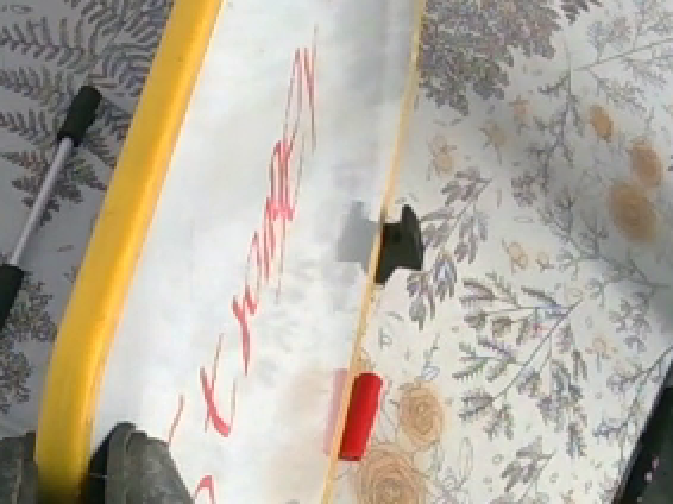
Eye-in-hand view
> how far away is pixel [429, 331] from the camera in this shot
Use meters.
Roughly 0.505 m.
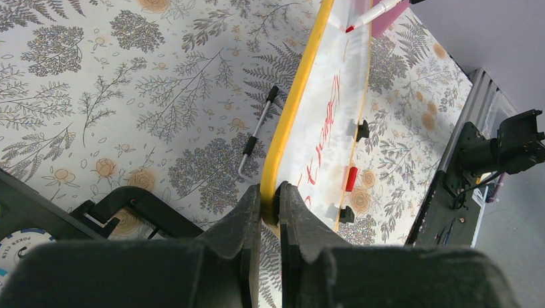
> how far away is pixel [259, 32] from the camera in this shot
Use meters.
Roughly 0.452 m.
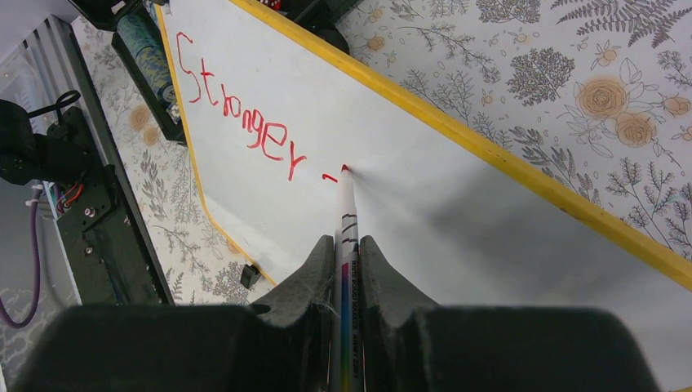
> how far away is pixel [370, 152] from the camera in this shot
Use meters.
Roughly 0.173 m.
